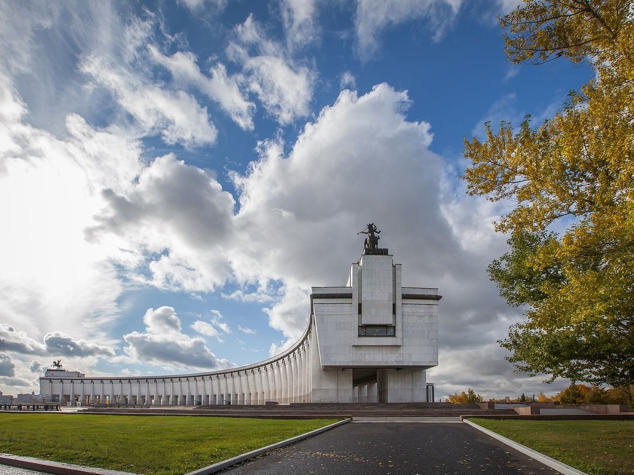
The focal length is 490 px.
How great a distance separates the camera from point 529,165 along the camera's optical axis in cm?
1541

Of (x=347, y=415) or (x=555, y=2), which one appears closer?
(x=555, y=2)

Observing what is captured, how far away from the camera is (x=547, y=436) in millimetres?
17019

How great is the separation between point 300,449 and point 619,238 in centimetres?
1032

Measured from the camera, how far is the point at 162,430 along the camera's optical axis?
18.6 m

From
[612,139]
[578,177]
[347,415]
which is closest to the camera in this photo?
[612,139]

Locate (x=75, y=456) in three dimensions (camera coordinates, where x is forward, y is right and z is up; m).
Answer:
(11.40, -5.65, -5.14)

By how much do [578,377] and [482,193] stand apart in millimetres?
9041

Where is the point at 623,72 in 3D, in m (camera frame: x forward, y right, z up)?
(12.71, 7.99, 4.31)

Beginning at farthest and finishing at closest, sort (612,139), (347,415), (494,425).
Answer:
(347,415)
(494,425)
(612,139)

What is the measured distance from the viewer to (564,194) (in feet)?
48.9

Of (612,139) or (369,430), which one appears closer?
(612,139)

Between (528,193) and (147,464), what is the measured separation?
13.4 m

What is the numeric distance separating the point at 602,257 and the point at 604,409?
25.9 metres

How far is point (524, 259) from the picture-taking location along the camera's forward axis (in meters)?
20.5

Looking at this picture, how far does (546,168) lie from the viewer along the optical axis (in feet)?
50.0

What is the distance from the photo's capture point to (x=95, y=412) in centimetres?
4655

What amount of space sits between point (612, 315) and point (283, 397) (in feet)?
227

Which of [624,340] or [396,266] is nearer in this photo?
[624,340]

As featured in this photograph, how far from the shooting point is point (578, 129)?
1385 centimetres

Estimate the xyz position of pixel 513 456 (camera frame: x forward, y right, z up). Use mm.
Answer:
(12604, 5071, -5665)

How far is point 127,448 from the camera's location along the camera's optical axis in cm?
1282

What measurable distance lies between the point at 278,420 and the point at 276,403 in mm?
28955
